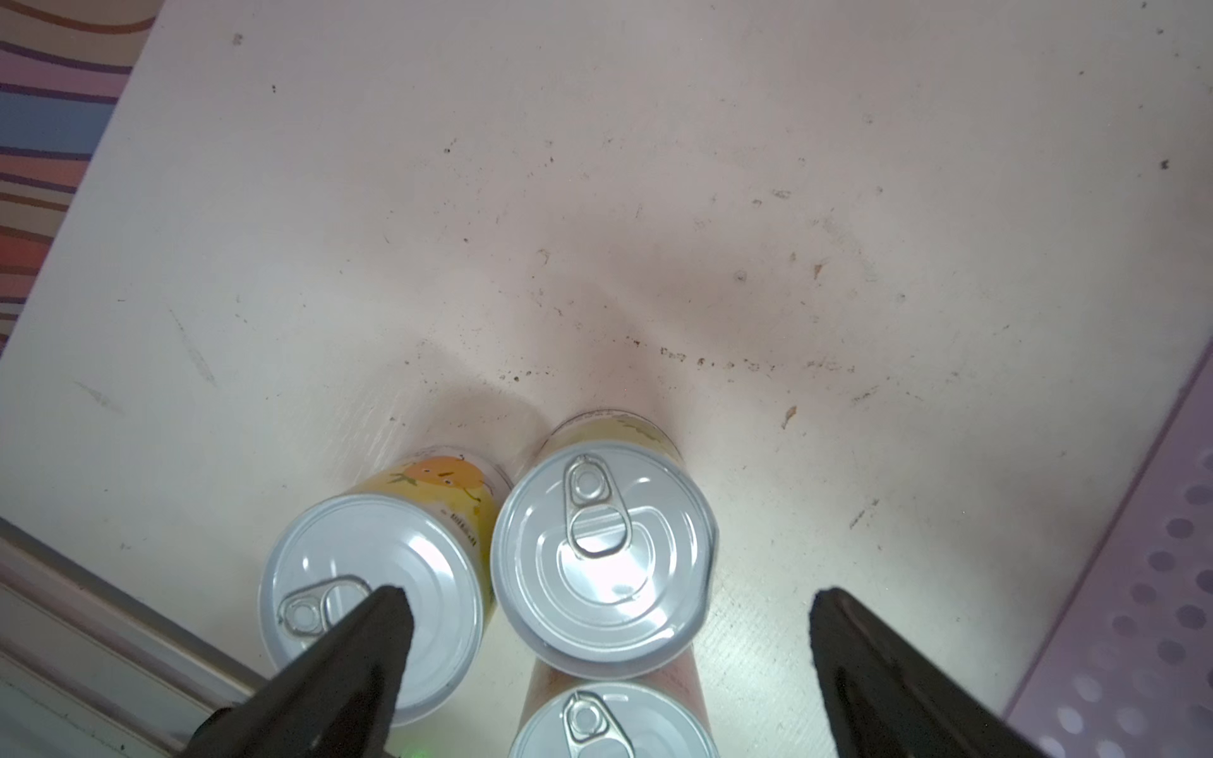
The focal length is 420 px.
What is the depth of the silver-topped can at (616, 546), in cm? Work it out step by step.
Physical size ≈ 7.2 cm
Edge pixels: (495, 529), (714, 560)
Apparent size = √((714 - 495)² + (560 - 529)²) = 221 px
Depth = focal length · physical size / apparent size = 420 · 7.2 / 221 = 13.7 cm
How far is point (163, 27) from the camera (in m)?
0.19
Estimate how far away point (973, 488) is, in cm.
19.7
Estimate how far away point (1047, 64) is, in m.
0.18
